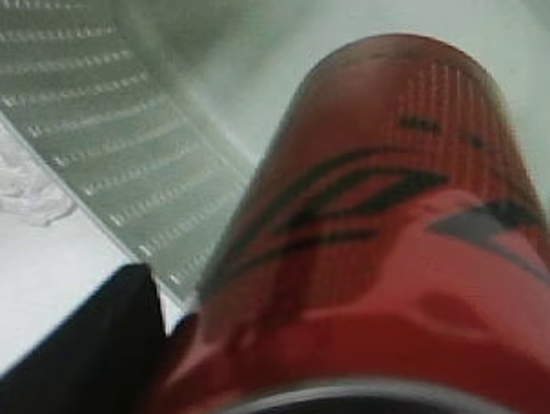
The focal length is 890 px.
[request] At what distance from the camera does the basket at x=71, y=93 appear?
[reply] About 31.7 cm from the camera.
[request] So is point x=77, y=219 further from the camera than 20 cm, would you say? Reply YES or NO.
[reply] YES.
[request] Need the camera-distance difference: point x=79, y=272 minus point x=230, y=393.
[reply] Roughly 29.7 cm farther from the camera.
